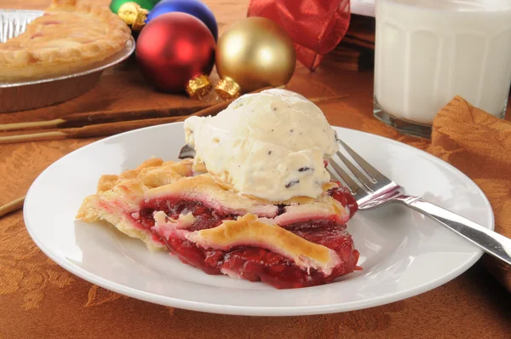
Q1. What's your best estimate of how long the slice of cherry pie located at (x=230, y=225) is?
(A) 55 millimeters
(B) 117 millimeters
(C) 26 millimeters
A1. (B)

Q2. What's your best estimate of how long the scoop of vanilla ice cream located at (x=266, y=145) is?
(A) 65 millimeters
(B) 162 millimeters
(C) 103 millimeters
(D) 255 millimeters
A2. (A)

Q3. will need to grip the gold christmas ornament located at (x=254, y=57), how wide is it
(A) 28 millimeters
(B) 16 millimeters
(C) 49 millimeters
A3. (C)

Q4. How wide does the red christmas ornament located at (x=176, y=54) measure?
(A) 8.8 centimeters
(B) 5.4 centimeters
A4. (B)

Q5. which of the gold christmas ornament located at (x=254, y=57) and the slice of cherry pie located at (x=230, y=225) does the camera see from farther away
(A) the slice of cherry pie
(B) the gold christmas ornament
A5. (B)

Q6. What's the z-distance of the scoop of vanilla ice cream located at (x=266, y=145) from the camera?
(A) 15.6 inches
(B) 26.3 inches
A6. (A)

